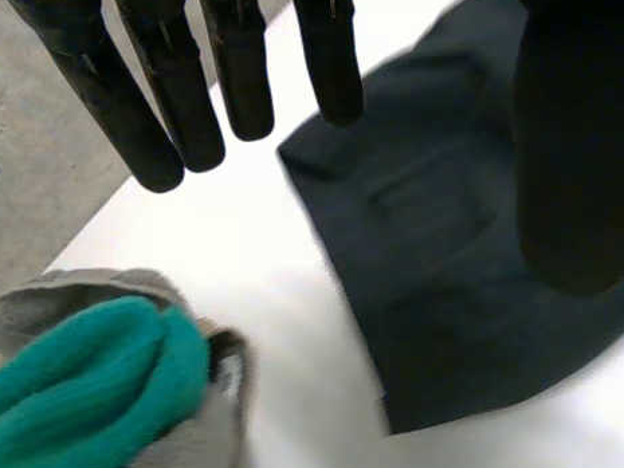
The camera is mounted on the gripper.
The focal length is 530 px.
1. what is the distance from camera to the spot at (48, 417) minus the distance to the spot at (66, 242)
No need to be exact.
Approx. -38 centimeters
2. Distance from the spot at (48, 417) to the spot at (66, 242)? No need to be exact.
Approx. 42 centimeters
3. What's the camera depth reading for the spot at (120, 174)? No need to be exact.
Approx. 60 centimeters
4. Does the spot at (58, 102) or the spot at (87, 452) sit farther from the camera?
The spot at (58, 102)
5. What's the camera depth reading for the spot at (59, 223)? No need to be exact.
Approx. 57 centimeters
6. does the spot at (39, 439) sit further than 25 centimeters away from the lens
No
